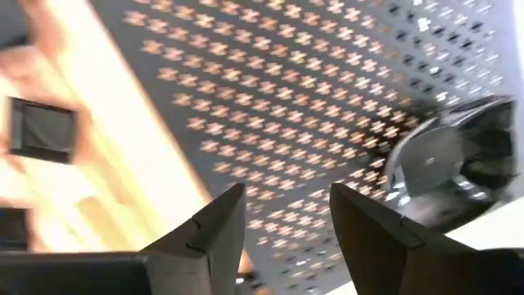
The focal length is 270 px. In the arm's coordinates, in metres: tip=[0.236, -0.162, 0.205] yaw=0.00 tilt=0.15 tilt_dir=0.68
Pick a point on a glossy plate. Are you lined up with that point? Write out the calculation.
Glossy plate: at (438, 167)
Where the gripper would land: (255, 116)
Gap right in the picture ≈ 0.252 m
Gap up in the picture ≈ -0.075 m
Picture right, in the arm's axes = (cos(yaw), sin(yaw)) = (cos(0.00), sin(0.00)) = (1.000, 0.000)
Picture up, in the arm's axes = (-sin(yaw), cos(yaw)) = (0.000, 1.000)
Move = gap right · picture right + gap up · picture up = 0.252 · (1.000, 0.000) + (-0.075) · (0.000, 1.000) = (0.252, -0.075) m
Target = tip + move = (0.236, -0.162) + (0.252, -0.075) = (0.488, -0.237) m
Distance to move = √(0.252² + (-0.075)²) = 0.263 m
Lined up (within 0.02 m)? 0.263 ≥ 0.02, so no
